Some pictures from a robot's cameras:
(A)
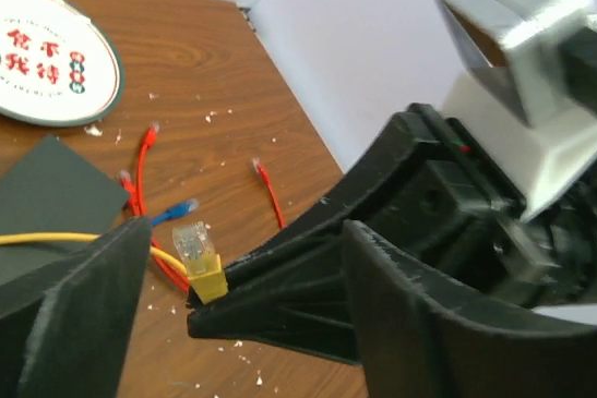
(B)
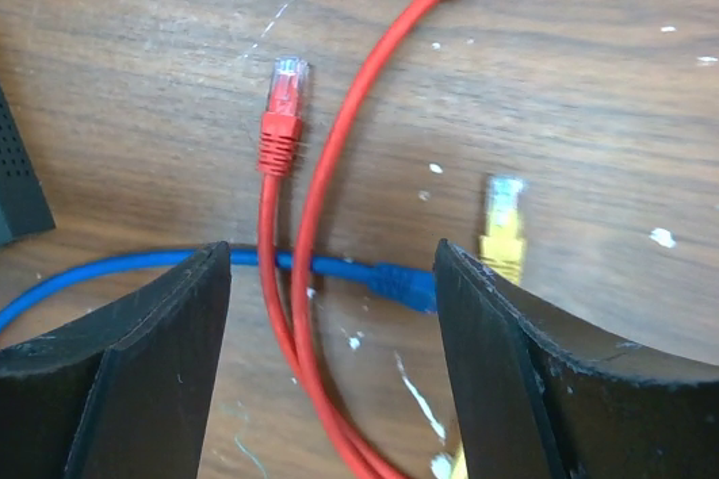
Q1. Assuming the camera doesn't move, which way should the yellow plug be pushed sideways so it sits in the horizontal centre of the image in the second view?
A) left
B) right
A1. A

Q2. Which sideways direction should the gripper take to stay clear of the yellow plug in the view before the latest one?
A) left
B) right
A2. B

